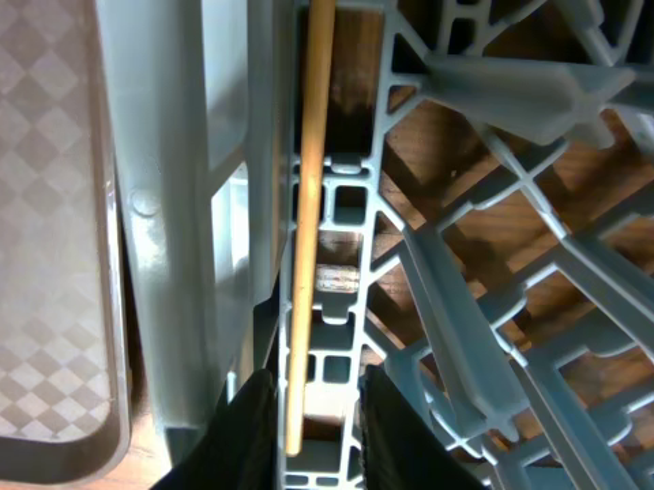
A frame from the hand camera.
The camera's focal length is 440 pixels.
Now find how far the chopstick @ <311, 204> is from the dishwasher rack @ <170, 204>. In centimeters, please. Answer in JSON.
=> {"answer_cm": 8.6}
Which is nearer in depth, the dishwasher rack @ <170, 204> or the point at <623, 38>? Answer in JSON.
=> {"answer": "dishwasher rack @ <170, 204>"}
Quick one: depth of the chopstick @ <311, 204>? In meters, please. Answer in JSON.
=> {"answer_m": 0.142}
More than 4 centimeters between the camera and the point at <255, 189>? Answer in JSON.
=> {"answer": true}
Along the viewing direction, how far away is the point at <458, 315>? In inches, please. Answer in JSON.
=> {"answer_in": 4.1}
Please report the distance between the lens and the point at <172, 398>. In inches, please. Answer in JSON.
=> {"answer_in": 2.8}
